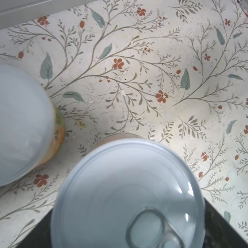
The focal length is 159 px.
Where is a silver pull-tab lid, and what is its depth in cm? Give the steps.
Position in the image: (125, 194)
Edges: (57, 197), (203, 197)
Apparent size = 203 - 57 = 146 px
Physical size: about 7.2 cm
Depth = focal length * physical size / apparent size = 159 * 7.2 / 146 = 7.8 cm
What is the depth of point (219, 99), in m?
0.257
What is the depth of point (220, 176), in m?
0.237
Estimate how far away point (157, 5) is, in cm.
25.2
